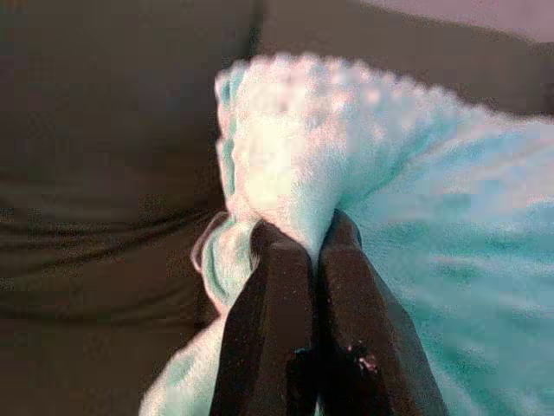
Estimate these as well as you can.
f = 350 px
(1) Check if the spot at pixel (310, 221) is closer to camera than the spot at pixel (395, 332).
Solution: No.
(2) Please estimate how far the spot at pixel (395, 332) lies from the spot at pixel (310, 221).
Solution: 0.033 metres.
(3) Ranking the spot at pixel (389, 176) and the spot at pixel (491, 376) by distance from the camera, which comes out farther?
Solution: The spot at pixel (389, 176).
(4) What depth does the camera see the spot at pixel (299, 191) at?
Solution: 0.090 metres.
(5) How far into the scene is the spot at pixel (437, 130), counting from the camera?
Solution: 0.155 metres.
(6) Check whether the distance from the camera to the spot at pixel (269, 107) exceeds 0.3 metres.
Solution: No.
